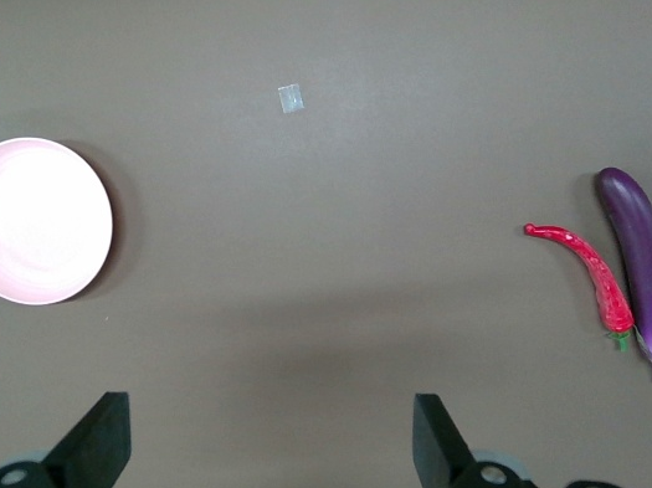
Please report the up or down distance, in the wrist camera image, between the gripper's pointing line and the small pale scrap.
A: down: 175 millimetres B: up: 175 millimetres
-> B
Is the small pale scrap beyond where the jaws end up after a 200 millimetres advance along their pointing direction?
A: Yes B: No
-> A
